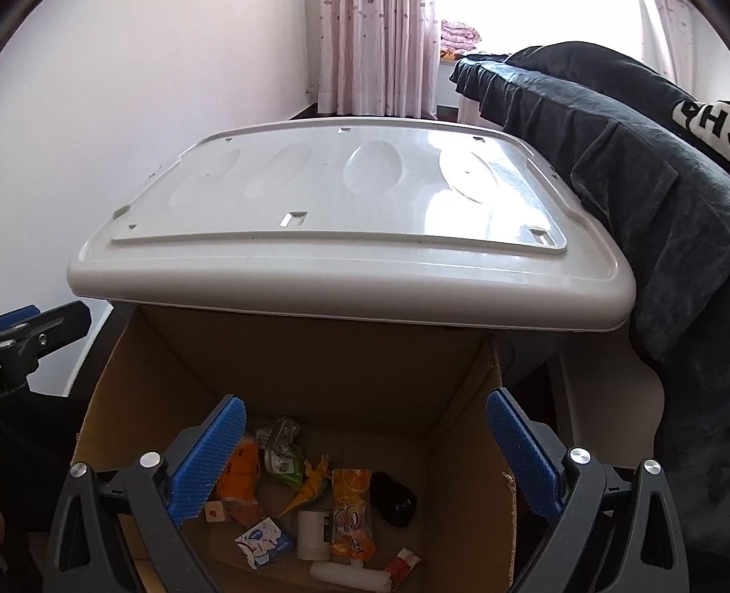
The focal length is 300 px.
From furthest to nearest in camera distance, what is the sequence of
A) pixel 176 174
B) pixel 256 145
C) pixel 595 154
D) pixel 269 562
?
pixel 256 145, pixel 176 174, pixel 269 562, pixel 595 154

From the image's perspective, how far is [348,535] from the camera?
0.306 meters

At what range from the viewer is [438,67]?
1.485m

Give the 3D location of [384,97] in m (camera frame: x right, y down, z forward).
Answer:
(0.123, -1.310, 1.645)

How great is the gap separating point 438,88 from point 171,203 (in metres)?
2.023

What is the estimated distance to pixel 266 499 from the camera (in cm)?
35.8

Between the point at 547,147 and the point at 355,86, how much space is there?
168.0cm

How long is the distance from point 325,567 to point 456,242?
0.441m

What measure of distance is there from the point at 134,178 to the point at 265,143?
1.502 ft

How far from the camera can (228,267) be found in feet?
0.661

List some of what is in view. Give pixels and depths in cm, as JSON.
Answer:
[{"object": "open cardboard box", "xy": [315, 365], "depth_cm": 28.8}, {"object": "grey plastic bin lid", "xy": [344, 238], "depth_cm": 23.4}, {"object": "orange snack pouch", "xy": [352, 515], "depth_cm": 31.6}, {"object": "blue-white tissue pack", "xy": [264, 547], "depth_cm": 28.1}, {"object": "orange wrapper", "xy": [239, 476], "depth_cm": 34.8}, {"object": "white cup", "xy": [313, 535], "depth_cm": 30.6}]

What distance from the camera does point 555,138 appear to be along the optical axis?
35.3 centimetres

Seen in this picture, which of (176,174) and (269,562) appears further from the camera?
(176,174)

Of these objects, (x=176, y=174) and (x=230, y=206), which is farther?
(x=176, y=174)

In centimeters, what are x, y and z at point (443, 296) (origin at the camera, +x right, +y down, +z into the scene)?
(5.0, 0.0, 18.6)

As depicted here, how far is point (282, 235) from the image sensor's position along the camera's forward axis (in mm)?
237

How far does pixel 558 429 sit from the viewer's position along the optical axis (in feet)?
1.097

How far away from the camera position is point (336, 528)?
0.324 metres
